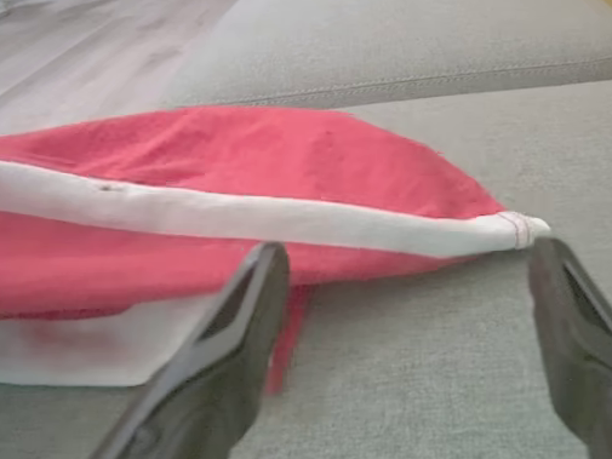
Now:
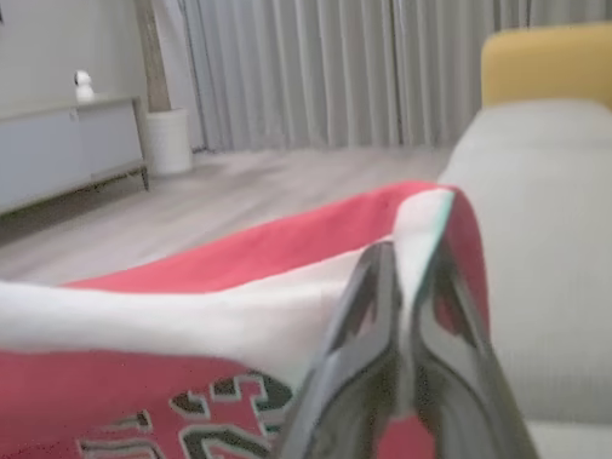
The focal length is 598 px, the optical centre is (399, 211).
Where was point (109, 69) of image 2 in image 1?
out of view
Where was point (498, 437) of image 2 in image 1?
on the gripper
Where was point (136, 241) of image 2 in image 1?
out of view
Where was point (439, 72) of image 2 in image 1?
out of view
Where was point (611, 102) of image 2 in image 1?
out of view
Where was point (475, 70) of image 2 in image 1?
out of view
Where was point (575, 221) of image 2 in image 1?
out of view
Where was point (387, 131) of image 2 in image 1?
out of view
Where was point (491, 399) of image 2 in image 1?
on the gripper
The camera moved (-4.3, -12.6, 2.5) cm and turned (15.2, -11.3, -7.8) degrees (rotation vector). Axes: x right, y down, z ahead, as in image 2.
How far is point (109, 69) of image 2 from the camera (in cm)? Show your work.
Match in image 1: out of view, so can't triangulate
Estimated depth ≈ 334.6 cm
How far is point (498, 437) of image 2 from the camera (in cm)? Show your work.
Match in image 1: it moves with the camera, so can't triangulate
Estimated depth ≈ 6.5 cm
